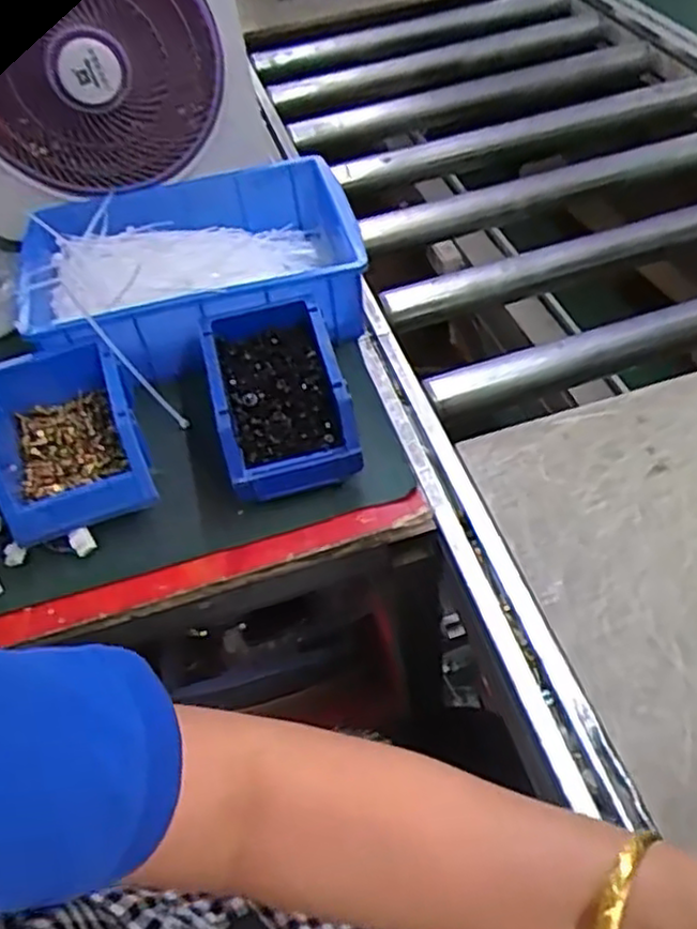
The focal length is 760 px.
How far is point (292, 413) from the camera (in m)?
0.58
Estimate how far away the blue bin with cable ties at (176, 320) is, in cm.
70.8
